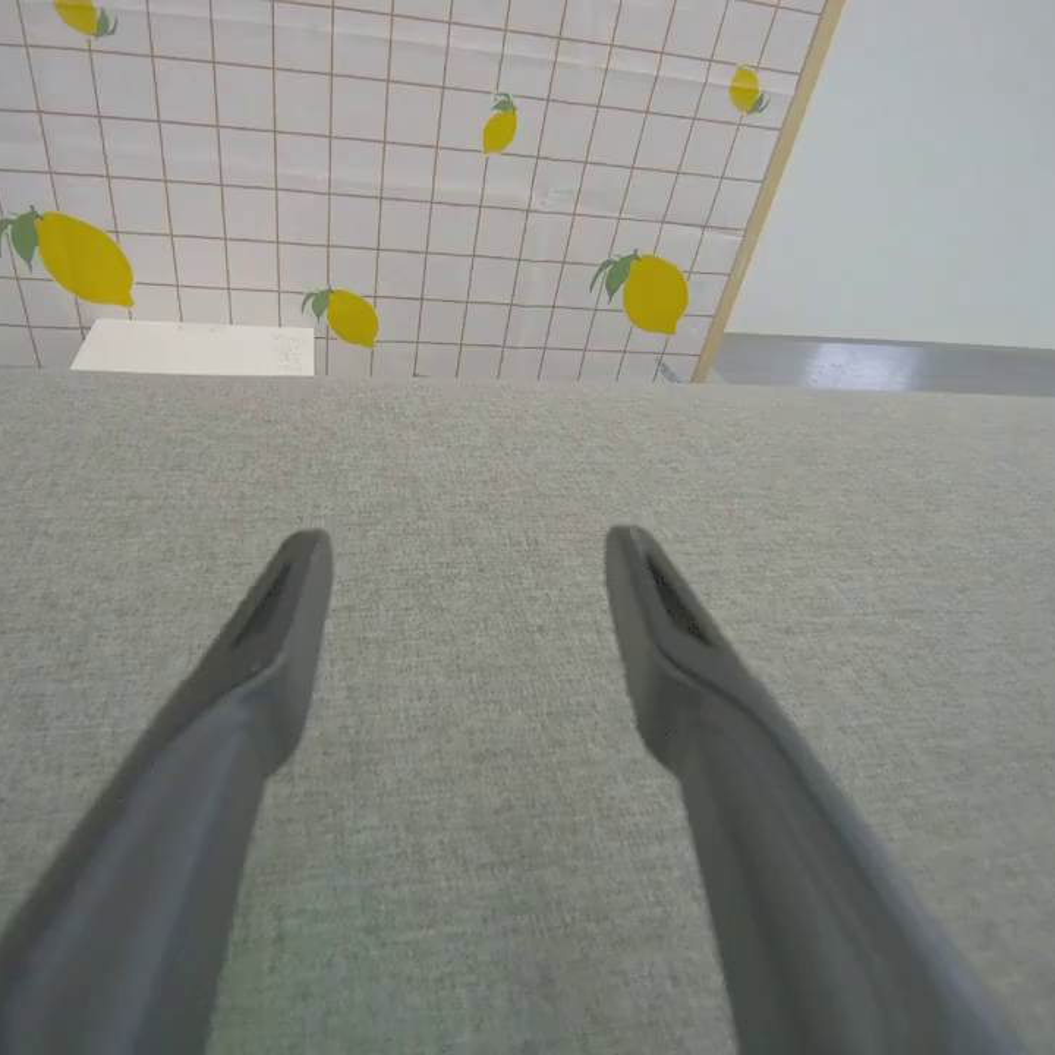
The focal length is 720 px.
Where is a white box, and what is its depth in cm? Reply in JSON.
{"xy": [194, 349], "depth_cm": 70.4}
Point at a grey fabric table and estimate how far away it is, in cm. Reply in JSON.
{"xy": [443, 469], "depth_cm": 22.1}
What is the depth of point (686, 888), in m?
0.123
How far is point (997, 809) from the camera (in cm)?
14.0
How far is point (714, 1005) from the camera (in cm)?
10.9
